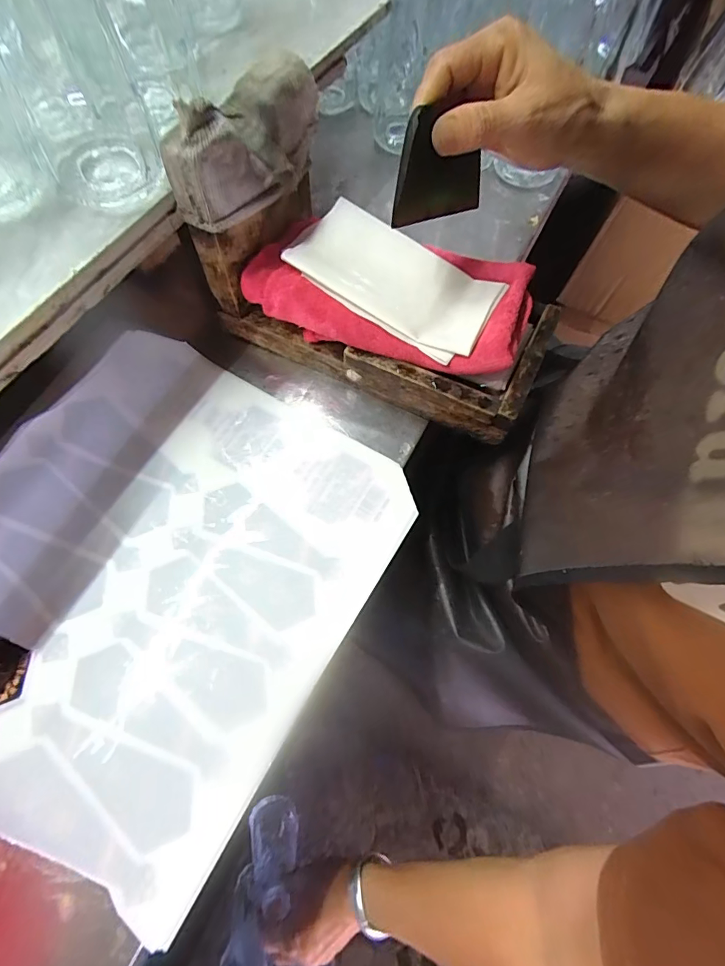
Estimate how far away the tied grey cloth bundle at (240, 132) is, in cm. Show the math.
Edges: (165, 171), (318, 97)
Actual size ~ 11.1 cm
Size in pixels = sqrt((318 - 165)**2 + (171 - 97)**2) = 170 px
Focal length ~ 450 px
Depth = focal length * actual size / size in pixels = 450 * 11.1 / 170 = 29.4 cm
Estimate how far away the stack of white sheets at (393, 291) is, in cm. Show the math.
Edges: (304, 232), (481, 332)
Actual size ~ 15.2 cm
Size in pixels = sqrt((481 - 304)**2 + (332 - 232)**2) = 203 px
Depth = focal length * actual size / size in pixels = 450 * 15.2 / 203 = 33.7 cm
